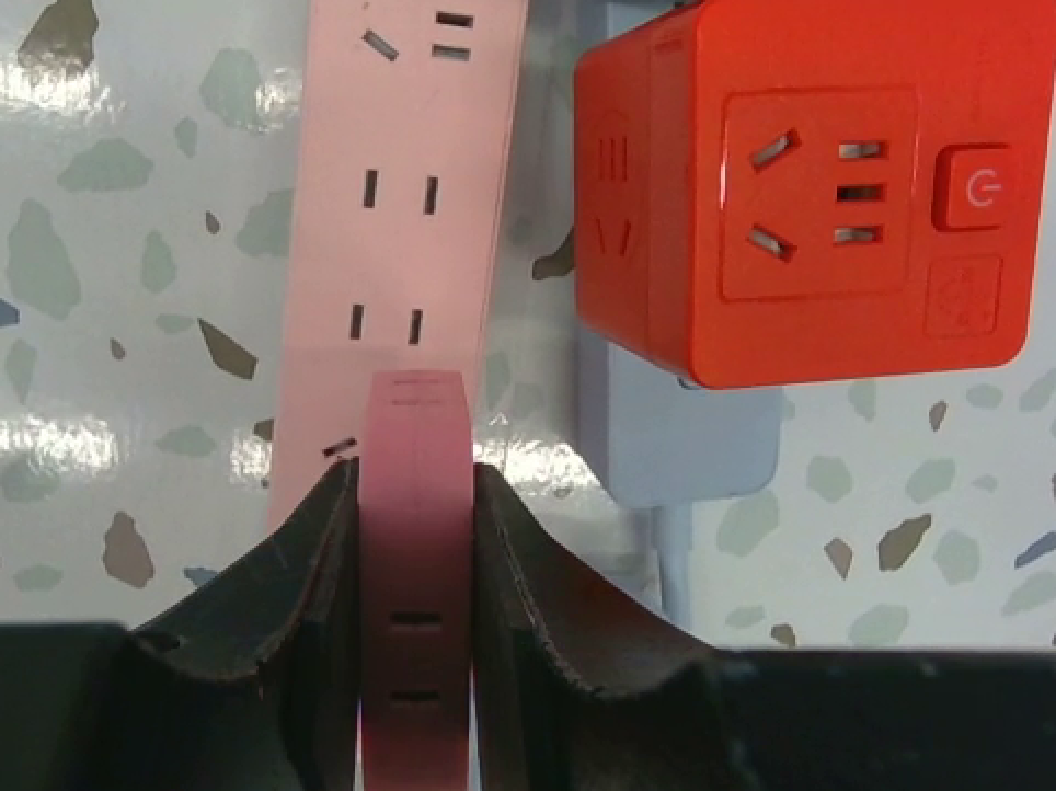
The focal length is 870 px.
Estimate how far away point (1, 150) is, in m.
0.193
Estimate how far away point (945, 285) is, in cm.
13.5
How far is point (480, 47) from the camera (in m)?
0.174
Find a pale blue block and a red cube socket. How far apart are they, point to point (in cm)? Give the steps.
Pale blue block: at (662, 443), depth ≈ 20.2 cm
Red cube socket: at (809, 165), depth ≈ 12.8 cm
Offset across the image ≈ 4.7 cm
Depth offset = 20.2 - 12.8 = 7.4 cm
Straight-line distance = sqrt(offset across the image^2 + depth offset^2) = sqrt(4.7^2 + 7.4^2) = 8.8 cm
